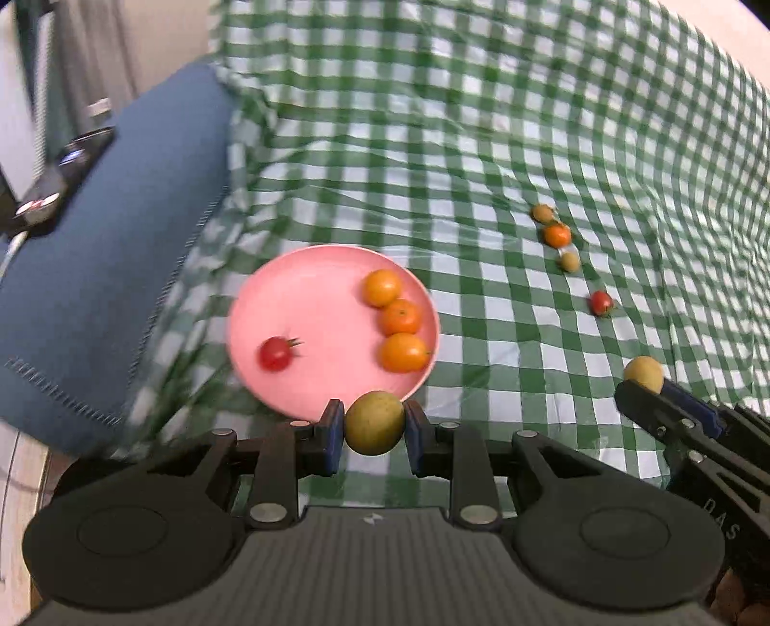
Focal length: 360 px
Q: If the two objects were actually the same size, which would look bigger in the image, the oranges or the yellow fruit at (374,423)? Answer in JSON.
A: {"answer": "the yellow fruit"}
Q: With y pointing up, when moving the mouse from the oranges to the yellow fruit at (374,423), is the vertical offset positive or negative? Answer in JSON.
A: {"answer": "negative"}
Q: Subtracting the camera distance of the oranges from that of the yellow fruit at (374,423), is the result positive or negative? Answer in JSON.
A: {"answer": "negative"}
